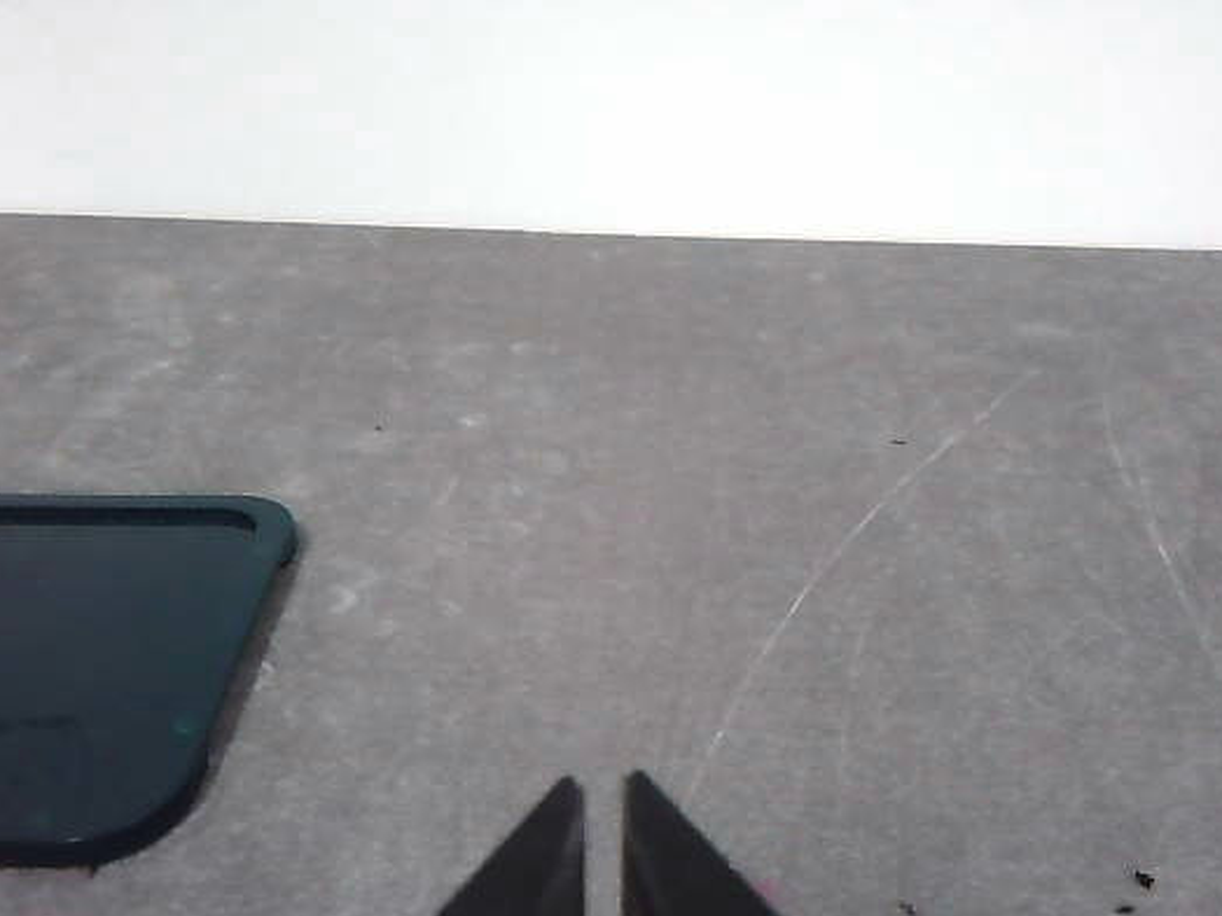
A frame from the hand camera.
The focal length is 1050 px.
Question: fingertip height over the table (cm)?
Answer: To bring its tips level with the table, the hand must descend 11.4 cm.

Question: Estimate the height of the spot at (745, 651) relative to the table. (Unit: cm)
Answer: Measured up from the table, the spot at (745, 651) is at 0.0 cm.

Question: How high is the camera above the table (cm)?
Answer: The camera is 20.7 cm above the table.

